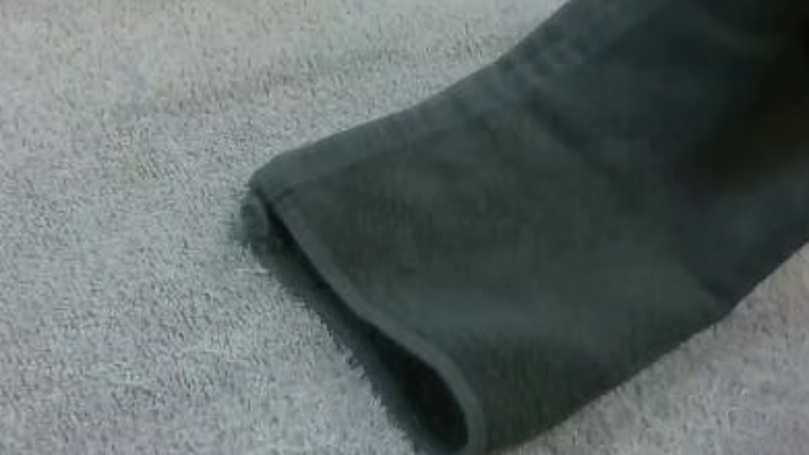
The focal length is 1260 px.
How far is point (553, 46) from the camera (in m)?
0.453
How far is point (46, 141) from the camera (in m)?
0.377
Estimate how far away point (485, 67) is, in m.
0.455
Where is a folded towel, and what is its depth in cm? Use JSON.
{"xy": [603, 243], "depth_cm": 42.2}
